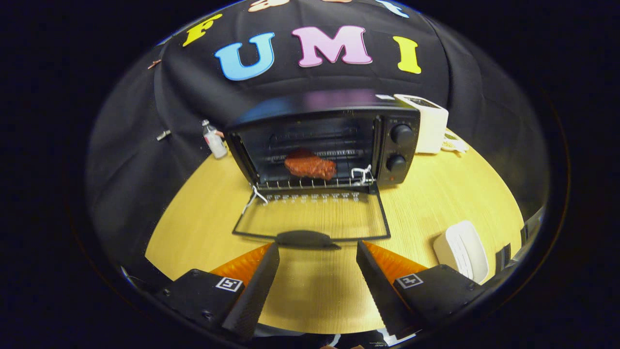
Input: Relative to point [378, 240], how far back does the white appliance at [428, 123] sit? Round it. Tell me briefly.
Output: Just about 8 centimetres.
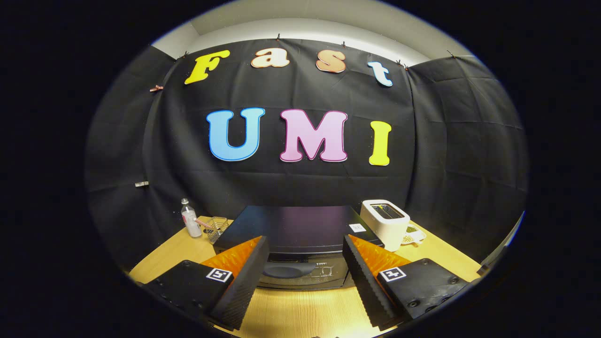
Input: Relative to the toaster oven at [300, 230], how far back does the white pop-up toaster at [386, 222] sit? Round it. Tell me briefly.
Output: Just about 8 centimetres.
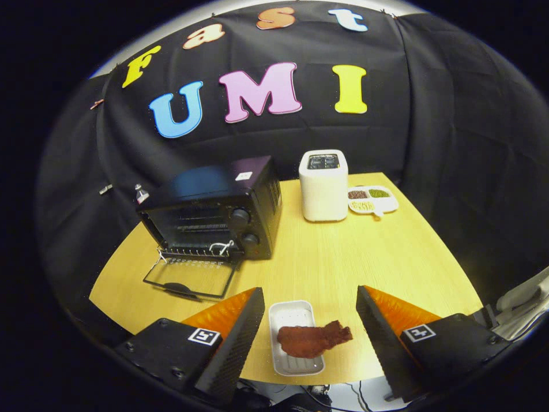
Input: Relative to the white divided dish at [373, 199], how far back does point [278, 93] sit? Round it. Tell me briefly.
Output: Just about 19 centimetres.
